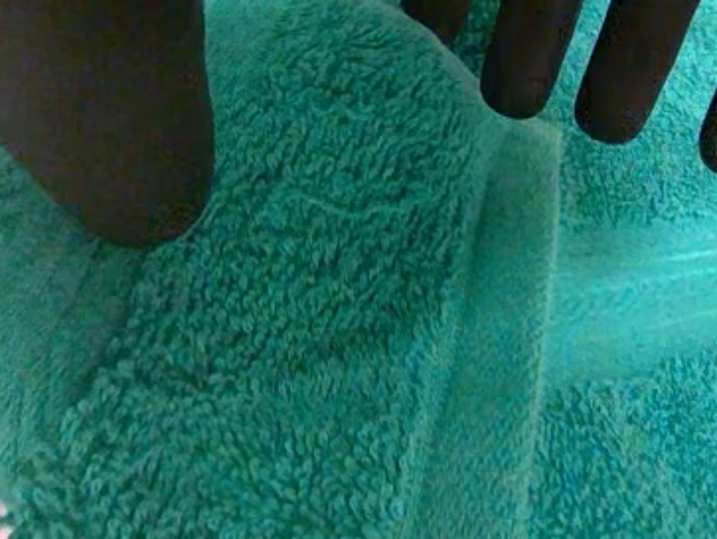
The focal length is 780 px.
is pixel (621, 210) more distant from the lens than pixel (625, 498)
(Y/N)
Y
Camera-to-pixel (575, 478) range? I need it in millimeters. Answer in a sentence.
It's roughly 142 mm from the lens.
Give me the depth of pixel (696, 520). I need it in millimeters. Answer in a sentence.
It's about 156 mm away.
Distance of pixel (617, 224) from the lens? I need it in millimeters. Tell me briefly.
Looks like 173 mm.
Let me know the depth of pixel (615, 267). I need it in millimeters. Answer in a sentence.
It's roughly 168 mm from the lens.
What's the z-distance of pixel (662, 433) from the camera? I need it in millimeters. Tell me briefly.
Looks like 159 mm.
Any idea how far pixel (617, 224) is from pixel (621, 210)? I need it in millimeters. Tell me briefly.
Approximately 5 mm.
